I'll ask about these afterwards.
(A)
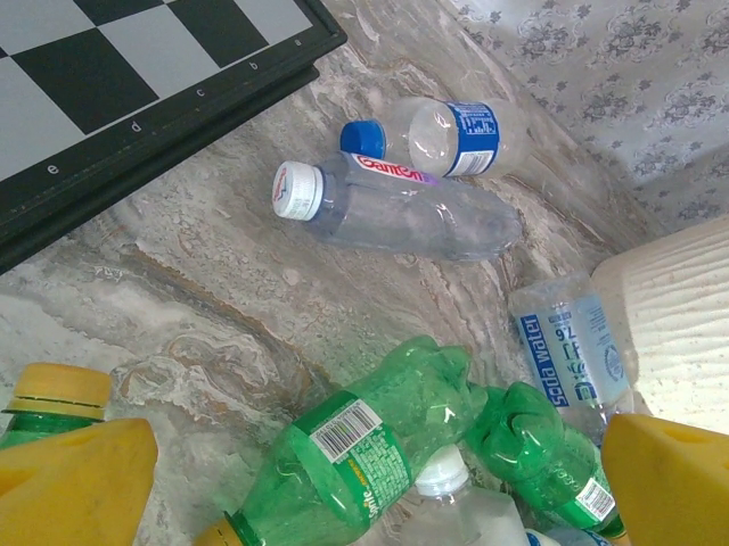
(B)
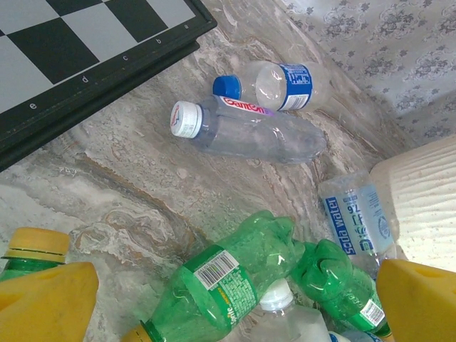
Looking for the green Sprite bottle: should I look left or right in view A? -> left
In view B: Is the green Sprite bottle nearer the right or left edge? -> left
